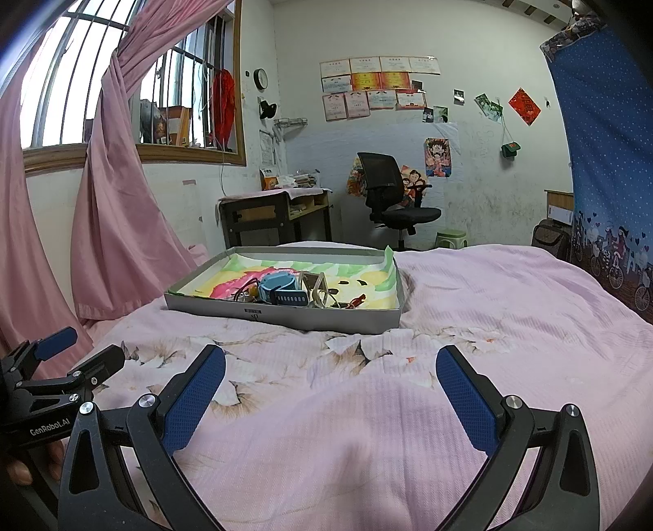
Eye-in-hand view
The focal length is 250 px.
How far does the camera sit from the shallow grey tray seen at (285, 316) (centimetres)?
30.0 centimetres.

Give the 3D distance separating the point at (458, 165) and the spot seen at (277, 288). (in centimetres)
228.5 centimetres.

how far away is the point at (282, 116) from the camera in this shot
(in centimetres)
205.7 centimetres.

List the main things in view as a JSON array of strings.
["bed", "tray", "chair", "desk", "curtains", "window", "wall papers", "gripper jaws"]

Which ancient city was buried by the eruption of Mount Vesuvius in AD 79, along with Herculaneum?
Pompeii

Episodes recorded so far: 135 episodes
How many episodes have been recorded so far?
135 episodes

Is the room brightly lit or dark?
Brightly lit

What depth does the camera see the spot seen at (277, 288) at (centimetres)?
30.5 centimetres.

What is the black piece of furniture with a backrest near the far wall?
An office chair

